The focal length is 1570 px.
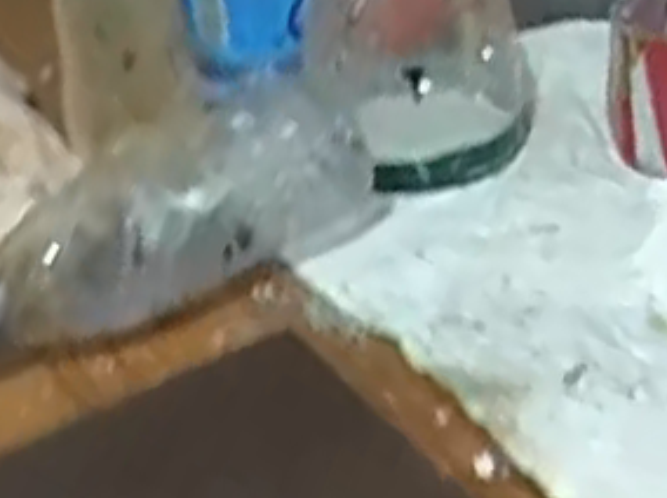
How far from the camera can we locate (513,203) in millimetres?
706

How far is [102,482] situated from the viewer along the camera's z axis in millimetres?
556

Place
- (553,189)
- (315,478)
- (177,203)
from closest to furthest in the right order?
1. (315,478)
2. (177,203)
3. (553,189)

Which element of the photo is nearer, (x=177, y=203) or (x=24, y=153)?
(x=177, y=203)

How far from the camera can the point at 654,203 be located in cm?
69.9

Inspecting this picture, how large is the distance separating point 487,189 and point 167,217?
0.528ft

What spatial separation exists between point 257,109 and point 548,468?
0.189 meters

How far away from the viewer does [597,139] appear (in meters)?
0.710

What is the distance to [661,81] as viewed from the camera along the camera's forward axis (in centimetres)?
68.4

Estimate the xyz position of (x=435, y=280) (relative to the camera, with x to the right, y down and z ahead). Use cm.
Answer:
(4.4, 1.4, 67.0)

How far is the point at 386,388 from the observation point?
609 millimetres

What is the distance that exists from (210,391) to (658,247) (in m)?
0.217

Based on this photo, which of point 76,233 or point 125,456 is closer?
point 125,456

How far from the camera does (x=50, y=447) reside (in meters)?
0.555

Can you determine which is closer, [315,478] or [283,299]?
[315,478]

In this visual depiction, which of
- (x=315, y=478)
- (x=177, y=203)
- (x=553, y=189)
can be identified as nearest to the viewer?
(x=315, y=478)

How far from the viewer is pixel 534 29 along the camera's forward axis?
78.4 centimetres

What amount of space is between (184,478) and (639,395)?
179mm

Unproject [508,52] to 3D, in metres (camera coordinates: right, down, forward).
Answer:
(0.081, -0.091, 0.725)

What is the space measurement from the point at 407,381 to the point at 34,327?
0.522 ft

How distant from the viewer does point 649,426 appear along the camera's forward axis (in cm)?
59.0

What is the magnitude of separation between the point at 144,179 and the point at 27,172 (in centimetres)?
12.0

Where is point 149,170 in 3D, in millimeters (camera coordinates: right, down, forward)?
(-75, -32, 634)
